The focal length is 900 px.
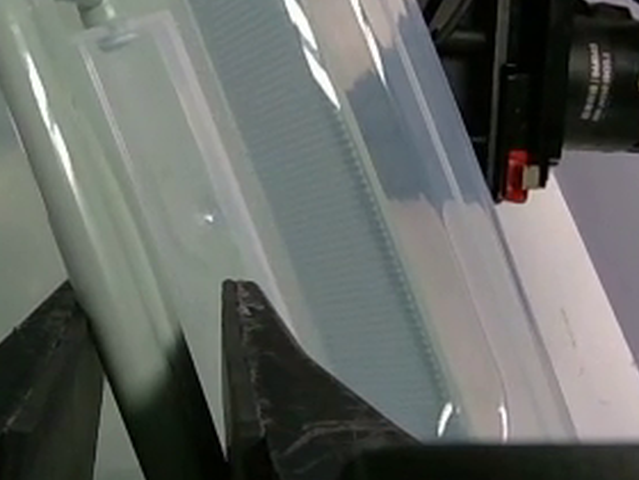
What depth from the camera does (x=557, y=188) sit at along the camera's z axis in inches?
25.21

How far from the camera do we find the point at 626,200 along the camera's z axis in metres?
0.681

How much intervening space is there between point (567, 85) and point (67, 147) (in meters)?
0.265

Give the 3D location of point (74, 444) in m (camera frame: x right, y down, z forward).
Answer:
(-0.032, 0.027, 0.115)

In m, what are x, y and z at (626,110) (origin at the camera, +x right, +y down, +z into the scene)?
(0.119, -0.051, 0.368)

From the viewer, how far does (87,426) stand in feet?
0.423

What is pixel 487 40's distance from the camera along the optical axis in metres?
0.352

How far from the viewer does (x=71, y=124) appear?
0.418 ft

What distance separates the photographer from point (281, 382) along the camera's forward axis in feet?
0.322

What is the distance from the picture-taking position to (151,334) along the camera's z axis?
5.02 inches

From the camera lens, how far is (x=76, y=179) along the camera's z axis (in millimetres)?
125

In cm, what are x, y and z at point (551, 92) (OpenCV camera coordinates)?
(8.6, -5.6, 35.1)

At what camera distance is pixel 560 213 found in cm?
63.4
